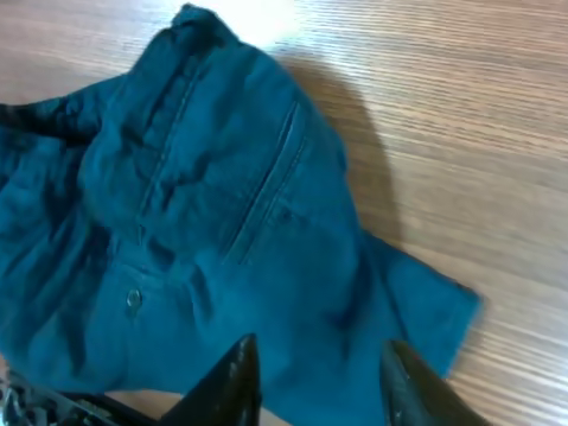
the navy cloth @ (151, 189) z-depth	223 mm
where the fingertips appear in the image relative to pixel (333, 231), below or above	below
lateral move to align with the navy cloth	left by 104 mm
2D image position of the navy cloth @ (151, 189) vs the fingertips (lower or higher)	higher
